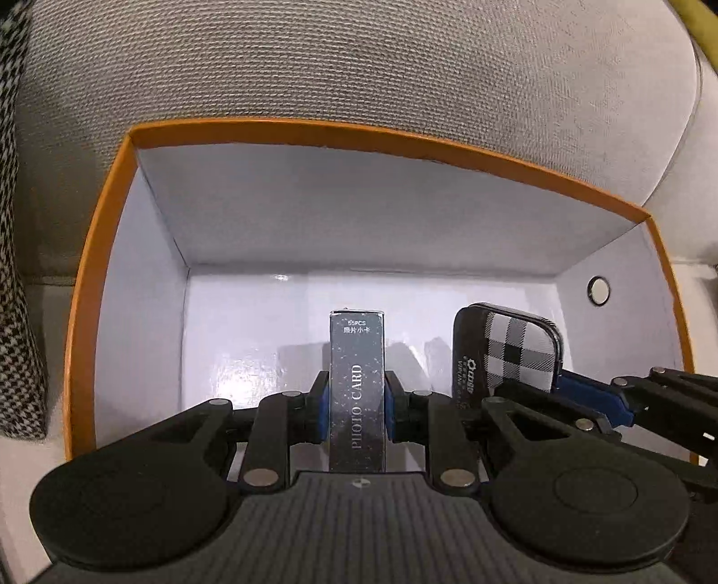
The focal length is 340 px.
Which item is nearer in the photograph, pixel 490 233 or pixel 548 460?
pixel 548 460

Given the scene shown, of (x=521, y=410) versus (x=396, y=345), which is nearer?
(x=521, y=410)

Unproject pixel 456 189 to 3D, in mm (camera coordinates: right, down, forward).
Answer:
(46, -48, 145)

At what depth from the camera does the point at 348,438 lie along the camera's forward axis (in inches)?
4.71

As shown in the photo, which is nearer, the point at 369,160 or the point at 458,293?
the point at 369,160

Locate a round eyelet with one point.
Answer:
(598, 290)

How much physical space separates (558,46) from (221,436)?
0.623ft

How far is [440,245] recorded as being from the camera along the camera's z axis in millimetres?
188

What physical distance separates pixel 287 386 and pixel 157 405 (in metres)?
0.074

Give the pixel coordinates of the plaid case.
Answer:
(516,348)

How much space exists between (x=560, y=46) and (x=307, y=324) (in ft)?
0.650

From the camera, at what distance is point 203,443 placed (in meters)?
0.066

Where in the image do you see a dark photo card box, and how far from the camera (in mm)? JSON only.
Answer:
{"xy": [358, 378], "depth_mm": 125}

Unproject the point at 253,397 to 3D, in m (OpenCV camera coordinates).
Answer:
(-0.058, 0.058, 0.171)

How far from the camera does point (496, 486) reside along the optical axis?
0.053 meters

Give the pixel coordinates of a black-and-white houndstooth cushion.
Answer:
[16,352]

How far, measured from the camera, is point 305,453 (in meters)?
0.154

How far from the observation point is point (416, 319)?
8.18 inches

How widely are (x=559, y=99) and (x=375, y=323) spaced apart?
5.46 inches

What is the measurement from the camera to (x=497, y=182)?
5.54 inches

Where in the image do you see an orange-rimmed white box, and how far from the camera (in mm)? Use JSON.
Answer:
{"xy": [341, 135], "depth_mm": 112}

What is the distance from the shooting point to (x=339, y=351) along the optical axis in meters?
0.127

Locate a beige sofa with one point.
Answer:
[359,68]
